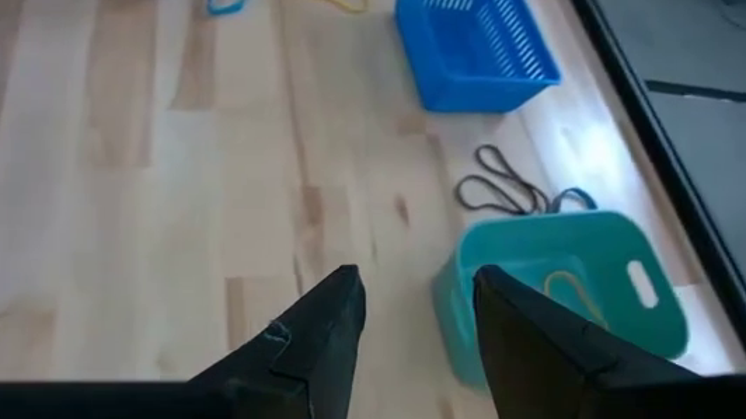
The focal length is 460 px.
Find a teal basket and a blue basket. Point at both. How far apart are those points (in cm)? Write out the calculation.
Teal basket: at (588, 243), depth ≈ 34.0 cm
Blue basket: at (483, 65), depth ≈ 43.8 cm
Offset across the image ≈ 17.4 cm
Depth offset = 43.8 − 34.0 = 9.8 cm
Total distance = √(offset across the image² + depth offset²) = √(17.4² + 9.8²) = 20.0 cm
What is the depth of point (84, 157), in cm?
28.8
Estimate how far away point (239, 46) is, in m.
0.365
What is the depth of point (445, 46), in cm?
43.5
